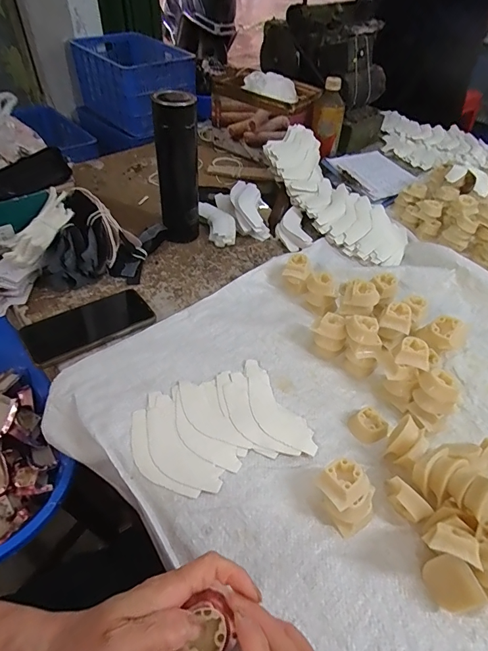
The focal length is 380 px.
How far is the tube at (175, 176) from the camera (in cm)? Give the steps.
Edge pixels: (173, 90), (179, 243)
Actual size across the view ≈ 24.6 cm
Size in pixels = √((179 - 173)² + (243 - 90)²) = 153 px
Distance from the camera = focal length × actual size / size in pixels = 380 × 24.6 / 153 = 61.1 cm
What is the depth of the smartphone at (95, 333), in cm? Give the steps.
Edge pixels: (27, 351), (149, 306)
Actual size across the view ≈ 17.5 cm
Size in pixels = √((149 - 27)² + (351 - 306)²) = 130 px
Distance from the camera = focal length × actual size / size in pixels = 380 × 17.5 / 130 = 51.2 cm
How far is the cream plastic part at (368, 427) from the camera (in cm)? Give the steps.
Edge pixels: (355, 412), (381, 439)
Actual size across the view ≈ 4.3 cm
Size in pixels = √((381 - 355)² + (439 - 412)²) = 37 px
Distance from the camera = focal length × actual size / size in pixels = 380 × 4.3 / 37 = 44.2 cm
